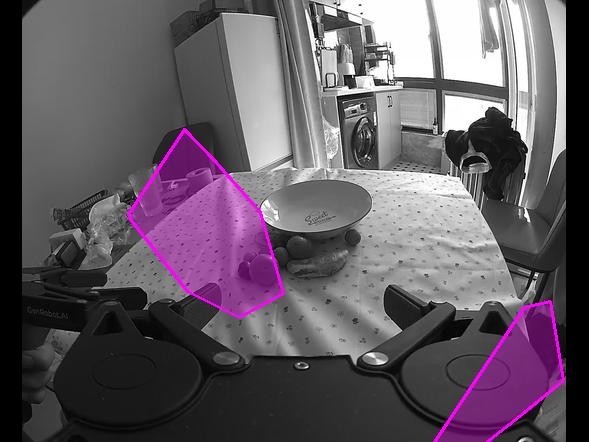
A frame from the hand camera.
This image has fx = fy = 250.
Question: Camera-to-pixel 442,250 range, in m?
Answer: 0.348 m or so.

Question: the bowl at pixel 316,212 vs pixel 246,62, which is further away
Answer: The more distant is pixel 246,62.

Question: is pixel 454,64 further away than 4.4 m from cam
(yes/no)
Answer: no

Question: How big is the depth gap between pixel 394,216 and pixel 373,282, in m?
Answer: Depth difference is 0.133 m.

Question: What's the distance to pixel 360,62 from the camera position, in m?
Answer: Maybe 2.463 m.

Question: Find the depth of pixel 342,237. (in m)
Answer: About 0.418 m.

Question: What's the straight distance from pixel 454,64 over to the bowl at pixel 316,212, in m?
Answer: I get 2.680 m.

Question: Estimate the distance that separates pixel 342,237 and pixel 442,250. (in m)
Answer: Estimated: 0.166 m.

